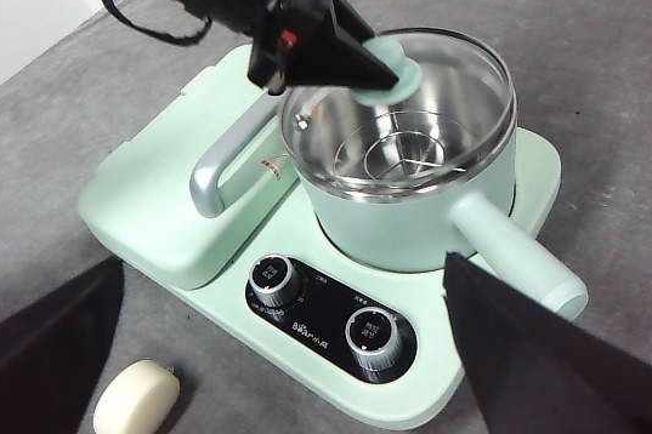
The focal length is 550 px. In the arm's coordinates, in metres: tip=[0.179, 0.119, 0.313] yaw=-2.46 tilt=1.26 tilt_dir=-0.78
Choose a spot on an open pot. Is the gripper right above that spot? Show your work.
Open pot: at (419, 204)
Going straight down, the gripper lands: below the picture
Error right in the picture ≈ 0.034 m
Error up in the picture ≈ 0.156 m
Picture right, in the arm's axes = (cos(yaw), sin(yaw)) = (cos(-2.46), sin(-2.46)) = (-0.777, -0.630)
Picture up, in the arm's axes = (-sin(yaw), cos(yaw)) = (0.630, -0.777)
Move = error right * picture right + error up * picture up = 0.034 * (-0.777, -0.630) + 0.156 * (0.630, -0.777) = (0.072, -0.143) m
New position = tip + move = (0.179, 0.119) + (0.072, -0.143) = (0.251, -0.024) m
Distance to move = sqrt(0.072^2 + (-0.143)^2) = 0.160 m
Lined up (within 0.02 m)? 0.160 >= 0.02, so no
